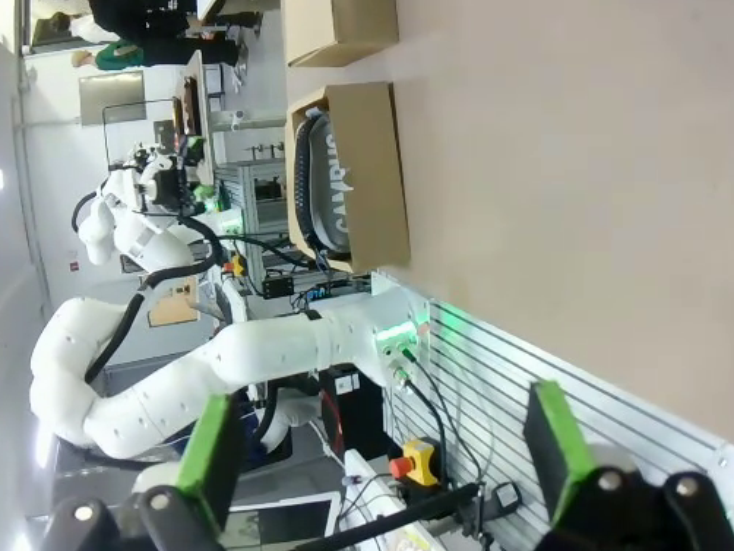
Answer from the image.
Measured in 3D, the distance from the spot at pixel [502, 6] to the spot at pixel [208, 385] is twenty-nine inches.
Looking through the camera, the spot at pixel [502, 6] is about seventeen inches away.
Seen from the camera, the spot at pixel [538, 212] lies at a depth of eighteen inches.
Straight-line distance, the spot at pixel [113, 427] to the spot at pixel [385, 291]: twenty-three inches.
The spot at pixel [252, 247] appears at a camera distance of ninety-two inches.
